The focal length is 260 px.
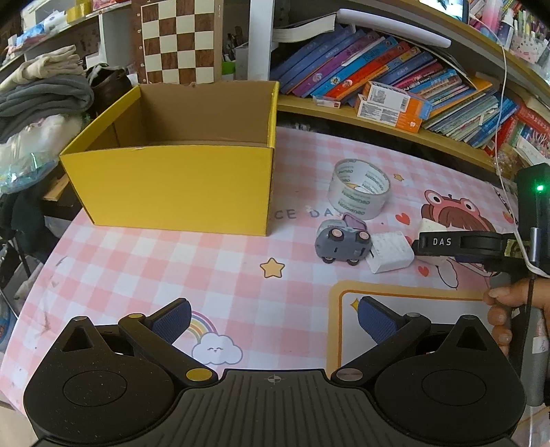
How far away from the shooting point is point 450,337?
6.8cm

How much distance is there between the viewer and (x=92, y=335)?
0.070 meters

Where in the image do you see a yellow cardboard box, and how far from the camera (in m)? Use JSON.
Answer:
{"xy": [178, 185], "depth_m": 0.240}

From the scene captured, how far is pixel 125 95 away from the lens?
300 mm

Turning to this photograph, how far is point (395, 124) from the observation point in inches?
18.44

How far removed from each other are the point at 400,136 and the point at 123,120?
1.738 feet

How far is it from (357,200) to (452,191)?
27.6cm

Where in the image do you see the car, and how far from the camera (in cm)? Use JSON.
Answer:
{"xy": [343, 242], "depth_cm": 26.0}

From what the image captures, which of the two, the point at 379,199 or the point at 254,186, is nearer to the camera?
the point at 254,186

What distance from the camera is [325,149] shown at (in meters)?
0.445

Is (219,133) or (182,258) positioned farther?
(219,133)

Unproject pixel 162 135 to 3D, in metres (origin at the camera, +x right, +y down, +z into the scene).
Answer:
(-0.206, -0.186, 0.409)

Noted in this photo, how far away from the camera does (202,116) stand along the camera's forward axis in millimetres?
383

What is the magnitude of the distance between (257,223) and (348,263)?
0.112 metres

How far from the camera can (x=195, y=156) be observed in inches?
8.42

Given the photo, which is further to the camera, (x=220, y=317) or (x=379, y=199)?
(x=379, y=199)

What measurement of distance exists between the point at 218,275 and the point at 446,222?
35.5 cm

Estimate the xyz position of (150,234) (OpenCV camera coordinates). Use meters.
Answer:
(-0.153, -0.004, 0.287)

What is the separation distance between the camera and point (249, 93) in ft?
1.166

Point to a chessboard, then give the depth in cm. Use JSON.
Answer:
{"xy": [175, 41], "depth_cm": 28.8}
